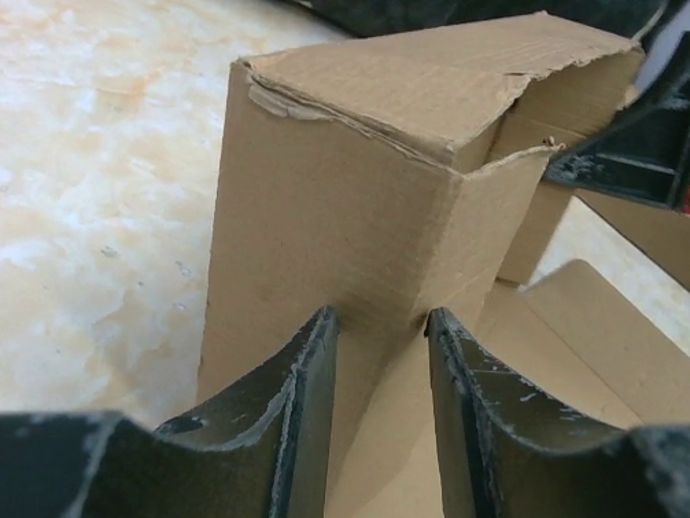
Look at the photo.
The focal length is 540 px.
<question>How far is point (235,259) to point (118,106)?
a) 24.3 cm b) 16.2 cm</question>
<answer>a) 24.3 cm</answer>
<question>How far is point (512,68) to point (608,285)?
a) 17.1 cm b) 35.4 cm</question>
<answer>b) 35.4 cm</answer>
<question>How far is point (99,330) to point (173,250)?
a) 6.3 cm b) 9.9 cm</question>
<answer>a) 6.3 cm</answer>
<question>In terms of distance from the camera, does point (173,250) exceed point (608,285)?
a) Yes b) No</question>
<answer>b) No</answer>
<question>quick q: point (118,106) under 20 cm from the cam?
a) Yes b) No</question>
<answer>b) No</answer>
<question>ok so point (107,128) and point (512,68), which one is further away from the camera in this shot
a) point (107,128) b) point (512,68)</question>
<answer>a) point (107,128)</answer>
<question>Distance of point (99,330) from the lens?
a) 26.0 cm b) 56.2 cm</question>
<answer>a) 26.0 cm</answer>
